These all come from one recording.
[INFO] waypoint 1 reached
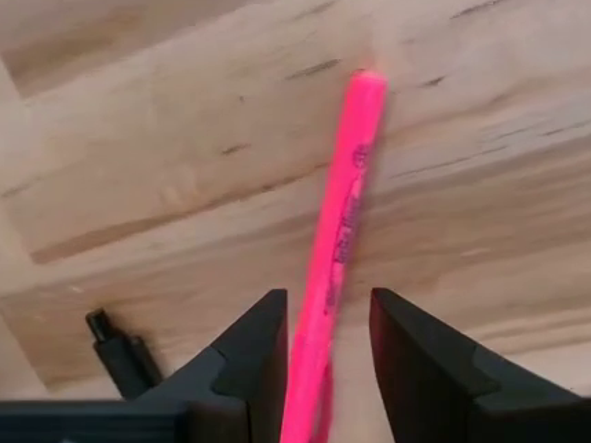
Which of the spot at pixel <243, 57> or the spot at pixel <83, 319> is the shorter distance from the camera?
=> spot at pixel <243, 57>
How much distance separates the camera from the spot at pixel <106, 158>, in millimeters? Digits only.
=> 128
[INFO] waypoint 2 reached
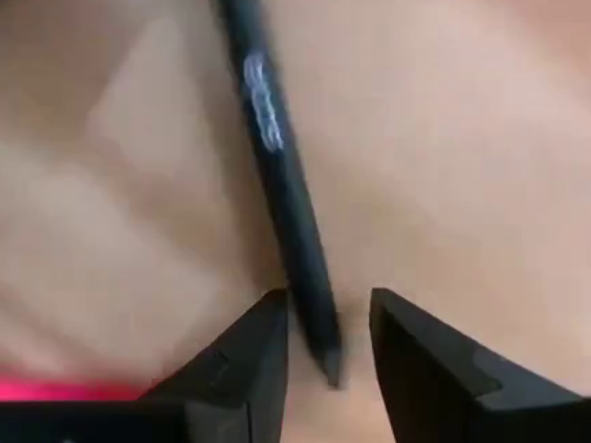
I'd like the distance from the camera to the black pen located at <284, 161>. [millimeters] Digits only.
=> 106
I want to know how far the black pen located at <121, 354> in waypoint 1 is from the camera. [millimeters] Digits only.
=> 142
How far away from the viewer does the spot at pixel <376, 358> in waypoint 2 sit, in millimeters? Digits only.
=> 98
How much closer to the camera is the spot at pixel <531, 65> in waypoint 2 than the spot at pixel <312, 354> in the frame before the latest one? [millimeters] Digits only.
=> 28
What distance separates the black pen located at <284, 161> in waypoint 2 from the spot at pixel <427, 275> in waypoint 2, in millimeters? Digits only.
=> 46
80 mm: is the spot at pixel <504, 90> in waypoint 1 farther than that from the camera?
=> yes
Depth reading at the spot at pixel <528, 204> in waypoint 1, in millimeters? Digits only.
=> 121
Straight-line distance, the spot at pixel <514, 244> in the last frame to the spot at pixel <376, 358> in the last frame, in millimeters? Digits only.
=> 46
